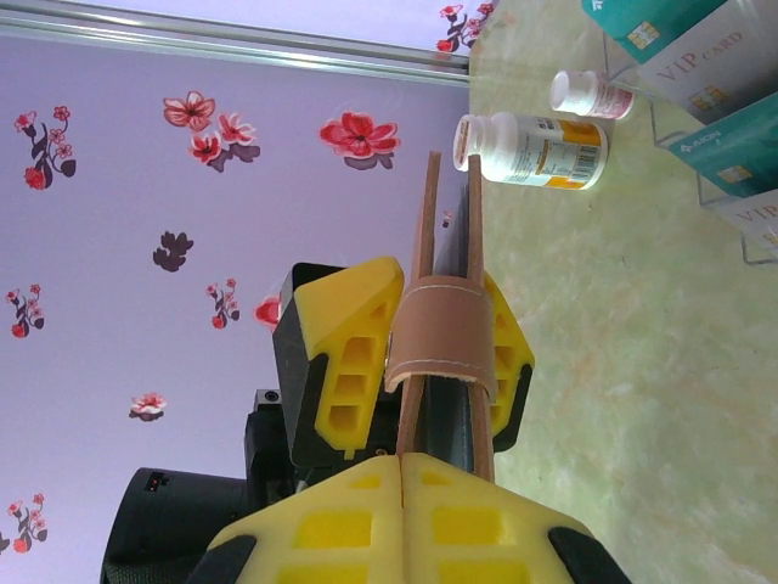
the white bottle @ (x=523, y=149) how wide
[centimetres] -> 4.8 centimetres
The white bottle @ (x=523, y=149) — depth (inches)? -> 13.2 inches
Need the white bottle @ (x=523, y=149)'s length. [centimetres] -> 11.2 centimetres
